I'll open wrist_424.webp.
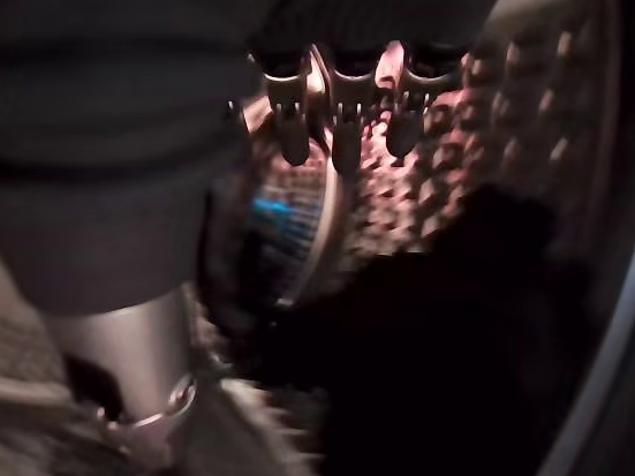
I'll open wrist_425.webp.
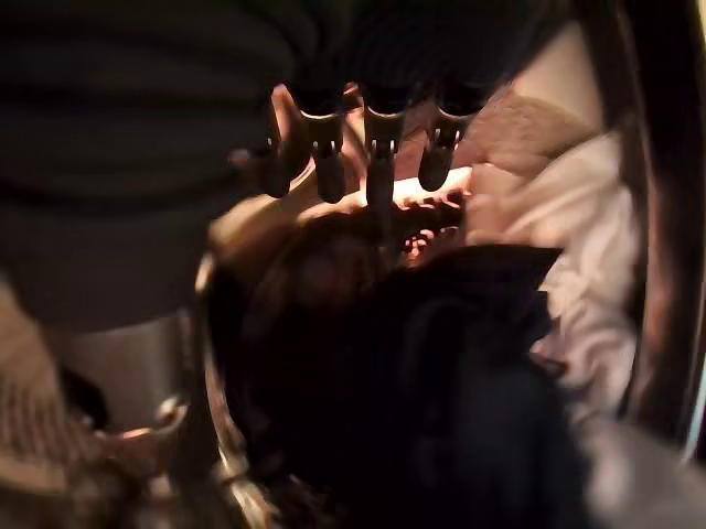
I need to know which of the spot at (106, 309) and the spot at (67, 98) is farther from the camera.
spot at (106, 309)

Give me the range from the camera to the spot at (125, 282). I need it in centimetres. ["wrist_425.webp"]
7.0

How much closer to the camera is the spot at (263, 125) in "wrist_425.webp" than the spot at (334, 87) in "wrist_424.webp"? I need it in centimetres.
6.9

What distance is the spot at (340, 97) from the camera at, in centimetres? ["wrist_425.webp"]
11.1

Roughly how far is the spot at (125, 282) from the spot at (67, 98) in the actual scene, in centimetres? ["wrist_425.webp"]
3.5

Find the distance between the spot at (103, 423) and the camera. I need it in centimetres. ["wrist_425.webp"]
8.8

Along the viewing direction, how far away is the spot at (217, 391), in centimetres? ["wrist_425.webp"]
16.1

